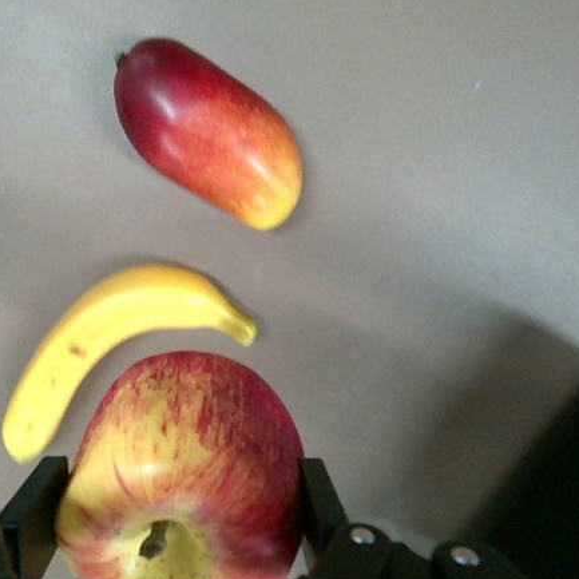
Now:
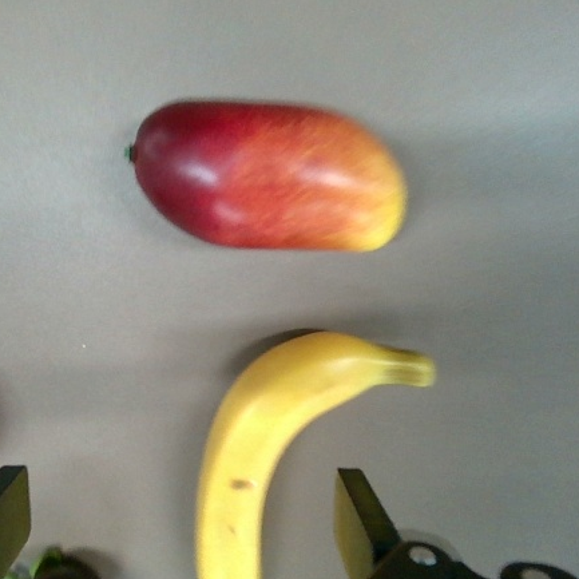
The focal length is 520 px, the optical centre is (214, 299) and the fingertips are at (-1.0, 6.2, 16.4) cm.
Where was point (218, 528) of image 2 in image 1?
[43, 377]
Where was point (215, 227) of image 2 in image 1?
[154, 151]
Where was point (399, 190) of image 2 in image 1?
[293, 195]
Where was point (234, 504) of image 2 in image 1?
[64, 364]
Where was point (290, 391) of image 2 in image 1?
[149, 299]
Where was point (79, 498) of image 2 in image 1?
out of view
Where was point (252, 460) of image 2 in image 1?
[95, 337]
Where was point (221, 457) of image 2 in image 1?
[72, 325]
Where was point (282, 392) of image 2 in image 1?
[142, 297]
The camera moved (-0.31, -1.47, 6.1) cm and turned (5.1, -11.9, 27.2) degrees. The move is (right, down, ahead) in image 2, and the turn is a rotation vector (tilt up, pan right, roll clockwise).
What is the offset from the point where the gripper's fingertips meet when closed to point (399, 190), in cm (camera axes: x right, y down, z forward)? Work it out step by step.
Match in image 1: (293, 195)
Lens distortion: small
With the camera's turn undone = (293, 195) rotated by (-5.1, 11.9, -27.2) degrees = (354, 187)
Disparity in x = 354 - 399 = -45 px
Pixels from centre = 354 - 214 = 140 px
Depth = (focal length × move right - pixels from centre × move ahead) / disparity = (520 × (-0.31) - 140 × 6.1) / (-45) = (-161.2 - 854) / (-45) = -1015.2 / (-45) = 22.6 cm
Right of the camera = (x - centre x) × depth / focal length = (399 - 214) × 22.6 / 520 = 8.0 cm
Down from the camera = (y - centre y) × depth / focal length = (190 - 299) × 22.6 / 520 = -4.7 cm
Offset = (right, down, depth) - fingertips = (8.0, -4.7, 22.6) - (-1.0, 6.2, 16.4) = (9.0, -10.9, 6.2) cm
Would the fingertips close on that exact spot? no
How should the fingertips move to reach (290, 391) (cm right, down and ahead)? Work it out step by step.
Match in image 1: (149, 299)
Lens distortion: small
With the camera's turn undone = (149, 299) rotated by (-5.1, 11.9, -27.2) degrees = (272, 348)
Disparity in y = 348 - 391 = -43 px
Pixels from centre = 348 - 299 = 49 px
Depth = (focal length × move down - pixels from centre × move ahead) / disparity = (520 × (-1.47) - 49 × 6.1) / (-43) = (-764.4 - 298.9) / (-43) = -1063.3 / (-43) = 24.7 cm
Right of the camera = (x - centre x) × depth / focal length = (290 - 214) × 24.7 / 520 = 3.6 cm
Down from the camera = (y - centre y) × depth / focal length = (391 - 299) × 24.7 / 520 = 4.4 cm
Offset = (right, down, depth) - fingertips = (3.6, 4.4, 24.7) - (-1.0, 6.2, 16.4) = (4.6, -1.8, 8.3) cm
Would the fingertips close on that exact spot? no
